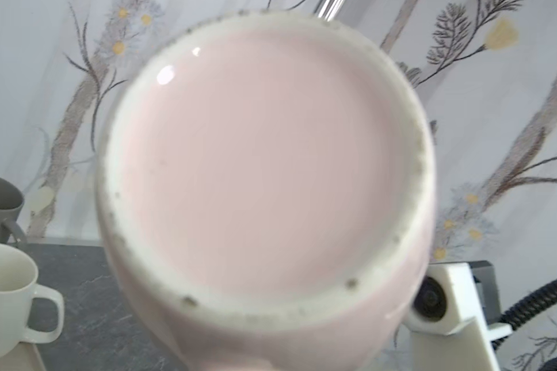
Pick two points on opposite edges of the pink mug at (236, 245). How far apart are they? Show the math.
Actual size: about 5.4 cm
Edge pixels: (125, 296), (433, 156)
Apparent size = sqrt((433 - 125)^2 + (296 - 156)^2) = 338 px
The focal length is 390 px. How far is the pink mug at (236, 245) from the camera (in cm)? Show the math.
Distance = focal length * actual size / apparent size = 390 * 5.4 / 338 = 6.2 cm
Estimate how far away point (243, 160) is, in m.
0.063
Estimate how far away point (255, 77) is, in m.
0.067
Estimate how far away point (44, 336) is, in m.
0.451
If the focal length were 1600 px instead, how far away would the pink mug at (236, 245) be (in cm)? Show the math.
Distance = focal length * actual size / apparent size = 1600 * 5.4 / 338 = 25.6 cm
